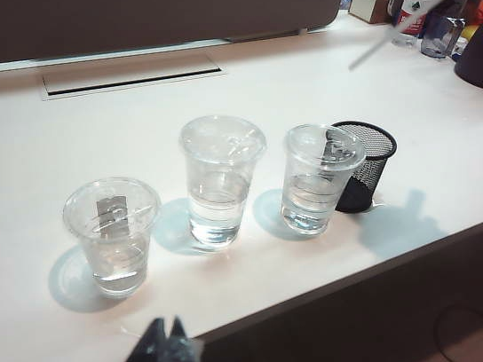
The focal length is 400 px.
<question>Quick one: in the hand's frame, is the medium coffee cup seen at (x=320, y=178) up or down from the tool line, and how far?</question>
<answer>Move 14.8 cm down.</answer>
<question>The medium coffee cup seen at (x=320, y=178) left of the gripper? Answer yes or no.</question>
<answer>no</answer>
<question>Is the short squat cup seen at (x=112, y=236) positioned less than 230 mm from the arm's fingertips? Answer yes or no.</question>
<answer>no</answer>
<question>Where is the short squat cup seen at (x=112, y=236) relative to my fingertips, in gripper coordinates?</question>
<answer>Shift 8.3 cm left, 16.1 cm down and 24.2 cm forward.</answer>
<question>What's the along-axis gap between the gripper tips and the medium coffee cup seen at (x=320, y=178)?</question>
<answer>Looks like 33.5 cm.</answer>
